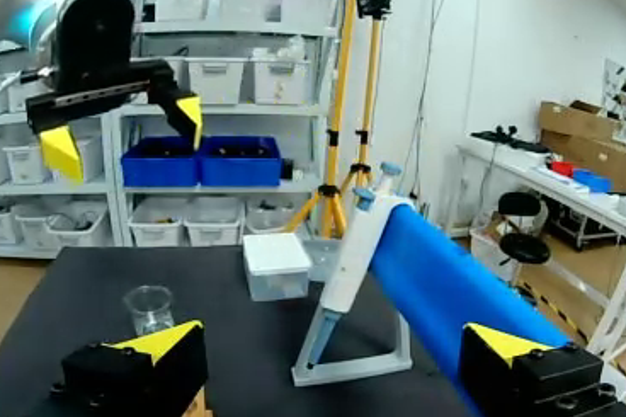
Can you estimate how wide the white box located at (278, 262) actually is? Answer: around 10.5 cm
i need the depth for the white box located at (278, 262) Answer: around 59.0 cm
